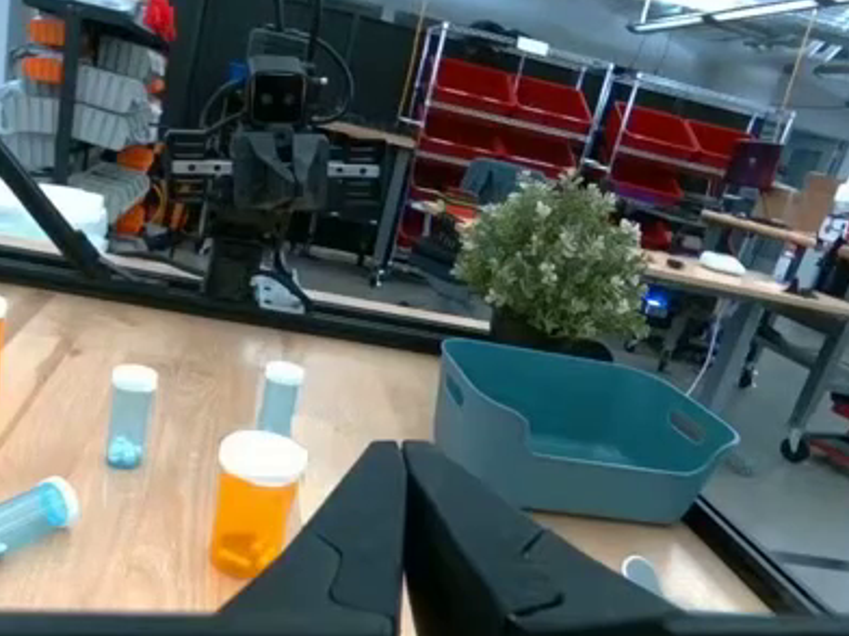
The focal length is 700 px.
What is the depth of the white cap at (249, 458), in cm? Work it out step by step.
Physical span ≈ 4.5 cm
Edge pixels: (219, 458), (306, 458)
Span in pixels = 306 − 219 = 87 px
Depth = focal length × physical span / span in pixels = 700 × 4.5 / 87 = 36.2 cm
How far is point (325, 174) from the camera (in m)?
0.565
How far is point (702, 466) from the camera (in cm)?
49.1
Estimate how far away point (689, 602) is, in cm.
42.7
